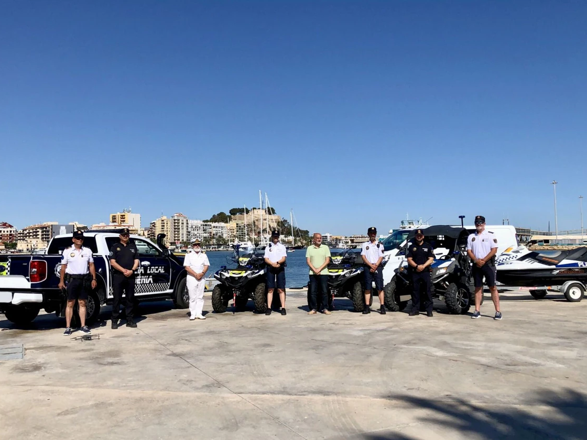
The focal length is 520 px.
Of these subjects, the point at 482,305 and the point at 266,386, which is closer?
the point at 266,386

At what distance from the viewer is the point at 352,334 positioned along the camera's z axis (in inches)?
336

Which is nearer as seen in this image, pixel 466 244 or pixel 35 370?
pixel 35 370

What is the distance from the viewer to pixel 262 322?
400 inches

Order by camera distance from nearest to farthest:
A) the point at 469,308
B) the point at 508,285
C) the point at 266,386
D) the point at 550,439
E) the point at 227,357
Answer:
the point at 550,439
the point at 266,386
the point at 227,357
the point at 469,308
the point at 508,285

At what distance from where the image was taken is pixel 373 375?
5793 mm

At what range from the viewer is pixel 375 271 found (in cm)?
1104

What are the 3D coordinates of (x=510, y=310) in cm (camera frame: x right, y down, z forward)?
(480, 201, 1160)

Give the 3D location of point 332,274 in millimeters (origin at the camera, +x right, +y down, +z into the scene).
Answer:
(844, 1204, 11442)

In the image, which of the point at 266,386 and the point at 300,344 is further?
the point at 300,344

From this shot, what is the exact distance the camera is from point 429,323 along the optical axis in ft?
31.7

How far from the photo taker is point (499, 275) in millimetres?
13940

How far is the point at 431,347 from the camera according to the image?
24.0 ft

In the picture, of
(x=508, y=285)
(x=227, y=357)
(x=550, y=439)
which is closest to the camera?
(x=550, y=439)

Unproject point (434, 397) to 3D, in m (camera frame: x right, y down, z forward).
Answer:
(1.34, 1.69, 4.97)

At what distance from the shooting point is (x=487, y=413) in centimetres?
449

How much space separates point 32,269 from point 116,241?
7.33 feet

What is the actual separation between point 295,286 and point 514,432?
2373 cm

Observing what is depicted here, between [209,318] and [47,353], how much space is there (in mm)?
4070

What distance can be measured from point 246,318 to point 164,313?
7.73ft

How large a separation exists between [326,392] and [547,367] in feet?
9.01

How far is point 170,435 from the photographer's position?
13.3 ft

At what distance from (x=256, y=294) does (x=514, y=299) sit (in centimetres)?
781
